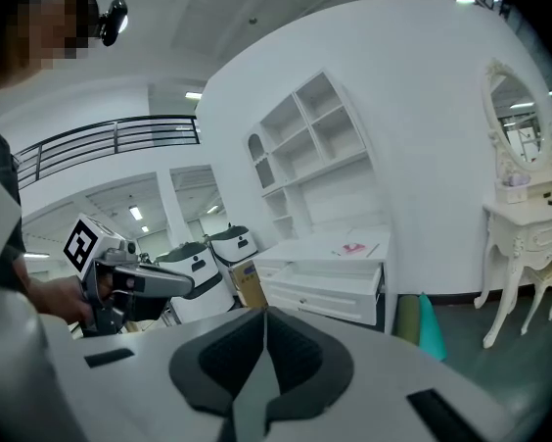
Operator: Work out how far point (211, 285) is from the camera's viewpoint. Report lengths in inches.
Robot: Estimated at 53 in.
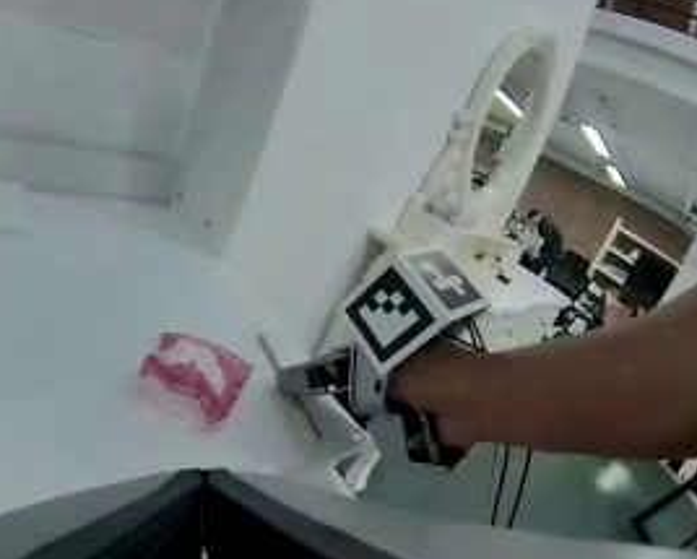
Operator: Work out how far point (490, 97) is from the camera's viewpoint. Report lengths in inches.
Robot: Estimated at 51 in.
